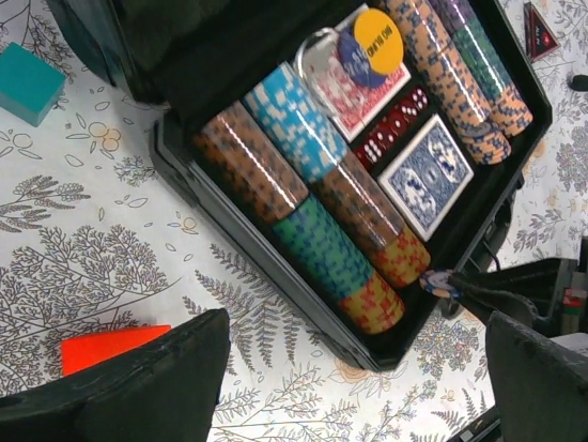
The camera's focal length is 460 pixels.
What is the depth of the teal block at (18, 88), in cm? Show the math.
True size ~ 3.1 cm
Endpoints: (5, 109), (40, 58)
Size in pixels = sqrt((40 - 5)**2 + (109 - 58)**2) = 62 px
Depth = focal length * true size / size in pixels = 460 * 3.1 / 62 = 23.0 cm
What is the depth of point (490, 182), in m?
0.408
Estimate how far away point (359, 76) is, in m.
0.327
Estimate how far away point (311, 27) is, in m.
0.301
